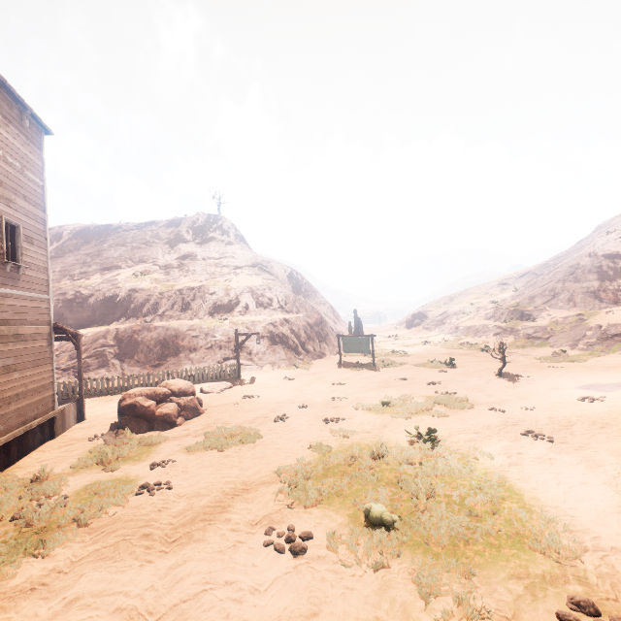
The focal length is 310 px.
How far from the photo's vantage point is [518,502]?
5.88 m

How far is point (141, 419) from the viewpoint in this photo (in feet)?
36.5

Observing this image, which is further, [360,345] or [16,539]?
[360,345]

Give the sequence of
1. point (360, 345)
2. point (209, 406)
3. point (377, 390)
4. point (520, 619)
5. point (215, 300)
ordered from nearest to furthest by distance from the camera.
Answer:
1. point (520, 619)
2. point (209, 406)
3. point (377, 390)
4. point (360, 345)
5. point (215, 300)

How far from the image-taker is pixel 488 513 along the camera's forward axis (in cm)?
561

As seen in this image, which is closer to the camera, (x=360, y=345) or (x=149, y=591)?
(x=149, y=591)

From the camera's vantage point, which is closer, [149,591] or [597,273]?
[149,591]

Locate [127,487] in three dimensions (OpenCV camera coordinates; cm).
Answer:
(-401, 389, 681)

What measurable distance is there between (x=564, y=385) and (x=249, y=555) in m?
14.2

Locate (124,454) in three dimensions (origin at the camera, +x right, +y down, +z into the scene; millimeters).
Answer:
(-5274, 4090, 8812)

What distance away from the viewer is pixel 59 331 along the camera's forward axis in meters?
12.6

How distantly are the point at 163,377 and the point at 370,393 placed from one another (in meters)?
11.8

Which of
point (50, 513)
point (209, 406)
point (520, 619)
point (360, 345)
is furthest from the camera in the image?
point (360, 345)

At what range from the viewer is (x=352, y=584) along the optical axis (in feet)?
14.3

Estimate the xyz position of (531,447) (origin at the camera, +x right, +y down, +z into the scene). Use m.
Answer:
(5.65, 3.51, 7.94)

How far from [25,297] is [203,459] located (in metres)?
7.58

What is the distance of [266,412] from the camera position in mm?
12188

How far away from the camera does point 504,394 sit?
12578 millimetres

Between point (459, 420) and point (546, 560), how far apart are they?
5.71 meters

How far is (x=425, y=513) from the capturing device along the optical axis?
5.61 meters

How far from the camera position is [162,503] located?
21.1 feet

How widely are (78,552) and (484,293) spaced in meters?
55.9

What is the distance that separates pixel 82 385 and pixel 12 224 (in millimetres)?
6656
